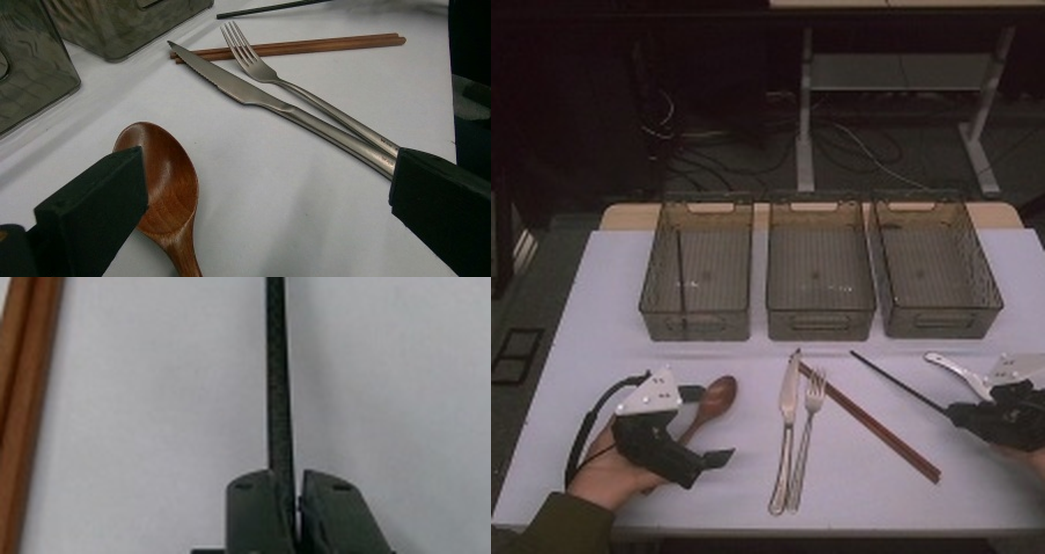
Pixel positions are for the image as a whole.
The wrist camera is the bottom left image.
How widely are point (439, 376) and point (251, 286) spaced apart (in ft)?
0.187

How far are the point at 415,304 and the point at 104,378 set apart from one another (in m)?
0.086

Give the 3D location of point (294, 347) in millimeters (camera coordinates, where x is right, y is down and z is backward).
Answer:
(13, -18, -155)

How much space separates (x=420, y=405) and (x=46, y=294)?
106 millimetres

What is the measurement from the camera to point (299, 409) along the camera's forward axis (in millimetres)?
145

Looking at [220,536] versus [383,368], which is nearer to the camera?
[220,536]

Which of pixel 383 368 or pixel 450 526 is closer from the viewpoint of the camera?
pixel 450 526

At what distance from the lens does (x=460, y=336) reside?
15.4 centimetres

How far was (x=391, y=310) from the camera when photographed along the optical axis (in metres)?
0.159

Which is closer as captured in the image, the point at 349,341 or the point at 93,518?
the point at 93,518

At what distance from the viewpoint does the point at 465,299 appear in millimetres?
160

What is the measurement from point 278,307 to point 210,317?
0.020 metres

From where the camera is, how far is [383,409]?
14.4 cm

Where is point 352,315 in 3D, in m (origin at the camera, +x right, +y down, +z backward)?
(0.029, -0.027, -0.159)

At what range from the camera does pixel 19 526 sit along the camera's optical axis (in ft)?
0.437

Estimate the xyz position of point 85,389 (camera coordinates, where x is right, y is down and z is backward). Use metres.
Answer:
(-0.042, -0.007, -0.152)

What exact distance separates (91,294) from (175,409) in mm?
48

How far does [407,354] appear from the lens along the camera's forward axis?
15.2 centimetres

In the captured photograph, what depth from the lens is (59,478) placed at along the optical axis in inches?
5.49

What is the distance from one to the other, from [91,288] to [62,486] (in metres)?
0.062

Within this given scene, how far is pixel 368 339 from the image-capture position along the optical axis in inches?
6.09
